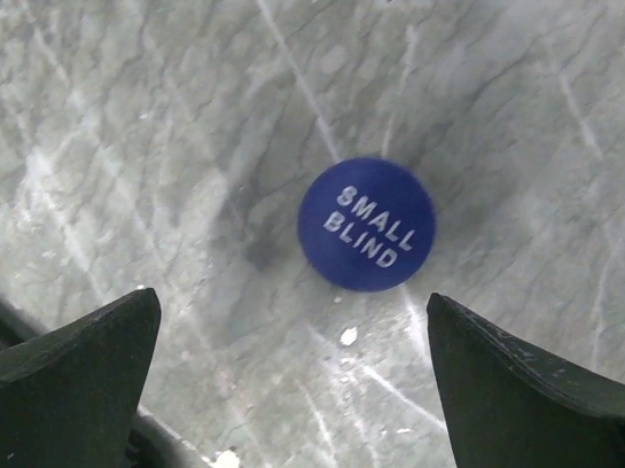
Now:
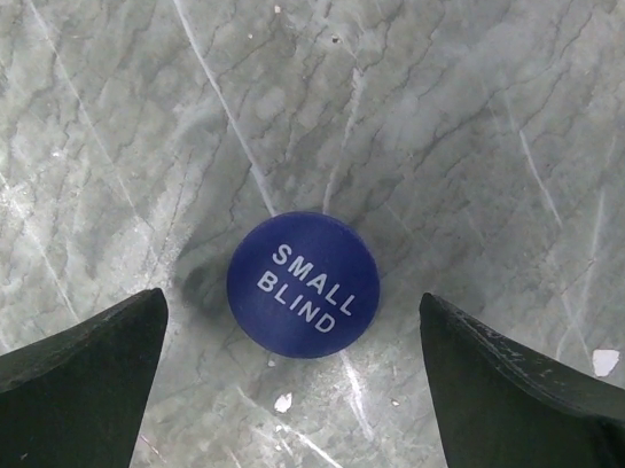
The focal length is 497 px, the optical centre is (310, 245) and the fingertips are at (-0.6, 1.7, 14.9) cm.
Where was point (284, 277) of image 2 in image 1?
[349, 217]
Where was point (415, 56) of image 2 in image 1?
[463, 10]
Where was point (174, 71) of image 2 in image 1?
[247, 36]
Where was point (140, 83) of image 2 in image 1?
[218, 48]
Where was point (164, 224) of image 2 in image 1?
[240, 174]
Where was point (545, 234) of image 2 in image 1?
[586, 168]
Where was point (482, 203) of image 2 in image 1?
[528, 141]
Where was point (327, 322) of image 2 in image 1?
[388, 257]
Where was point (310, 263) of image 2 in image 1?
[373, 202]
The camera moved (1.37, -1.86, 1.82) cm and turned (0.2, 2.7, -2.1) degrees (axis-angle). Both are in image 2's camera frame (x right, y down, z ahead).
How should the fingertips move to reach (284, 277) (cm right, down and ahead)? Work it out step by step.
Same point in image 1: (349, 217)
Lens distortion: small
With the camera's turn undone = (349, 217) rotated by (-0.2, -2.7, 2.1) degrees = (326, 220)
Parallax in y = 220 - 277 = -57 px
Pixels from centre = 220 - 245 = -25 px
Depth = (focal length * move down - pixels from centre * move ahead) / parallax = (497 * (-1.86) - (-25) * 1.82) / (-57) = (-924.42 - (-45.5)) / (-57) = -878.92 / (-57) = 15.4 cm
Right of the camera = (x - centre x) * depth / focal length = (284 - 310) * 15.4 / 497 = -0.8 cm
Down from the camera = (y - centre y) * depth / focal length = (277 - 245) * 15.4 / 497 = 1.0 cm
From the fingertips = (right, down, depth) - fingertips = (-0.8, 1.0, 15.4) - (-0.6, 1.7, 14.9) = (-0.2, -0.7, 0.5) cm
Between the fingers? maybe
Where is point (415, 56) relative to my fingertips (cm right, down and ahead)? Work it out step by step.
Same point in image 1: (463, 10)
Lens distortion: small
With the camera's turn undone = (463, 10) rotated by (-0.2, -2.7, 2.1) degrees = (446, 21)
Parallax in y = 21 - 56 = -35 px
Pixels from centre = 21 - 245 = -224 px
Depth = (focal length * move down - pixels from centre * move ahead) / parallax = (497 * (-1.86) - (-224) * 1.82) / (-35) = (-924.42 - (-407.68)) / (-35) = -516.74 / (-35) = 14.8 cm
Right of the camera = (x - centre x) * depth / focal length = (415 - 310) * 14.8 / 497 = 3.1 cm
Down from the camera = (y - centre y) * depth / focal length = (56 - 245) * 14.8 / 497 = -5.6 cm
From the fingertips = (right, down, depth) - fingertips = (3.1, -5.6, 14.8) - (-0.6, 1.7, 14.9) = (3.7, -7.3, -0.1) cm
Between the fingers? no
